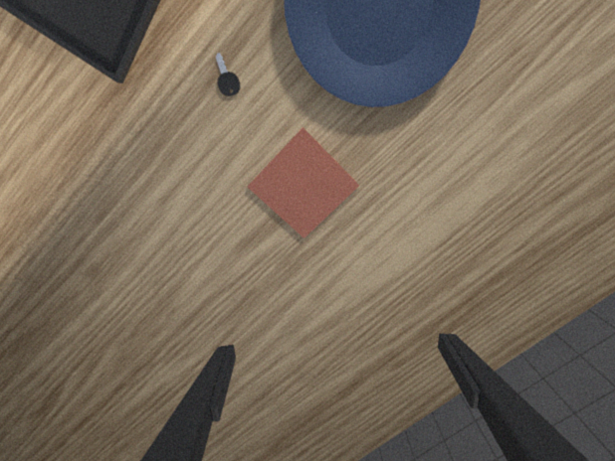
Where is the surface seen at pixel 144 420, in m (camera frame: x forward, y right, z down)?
(0.531, -0.260, 0.305)

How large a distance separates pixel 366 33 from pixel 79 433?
2.340ft

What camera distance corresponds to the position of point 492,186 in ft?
1.344

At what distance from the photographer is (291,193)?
401mm

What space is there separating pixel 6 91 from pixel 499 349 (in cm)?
70.9

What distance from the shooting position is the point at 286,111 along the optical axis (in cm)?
37.5

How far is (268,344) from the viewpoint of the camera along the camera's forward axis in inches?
19.08

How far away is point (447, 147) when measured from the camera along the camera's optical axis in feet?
1.286

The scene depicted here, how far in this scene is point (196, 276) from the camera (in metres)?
0.444

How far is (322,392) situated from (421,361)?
0.525 feet

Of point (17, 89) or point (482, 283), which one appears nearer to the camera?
point (17, 89)

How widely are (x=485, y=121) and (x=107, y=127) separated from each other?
0.430m

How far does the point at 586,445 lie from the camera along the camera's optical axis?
37.4cm

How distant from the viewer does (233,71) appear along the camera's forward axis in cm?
35.9

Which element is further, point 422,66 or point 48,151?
point 48,151

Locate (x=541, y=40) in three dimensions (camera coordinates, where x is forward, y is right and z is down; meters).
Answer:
(0.355, 0.251, -0.203)
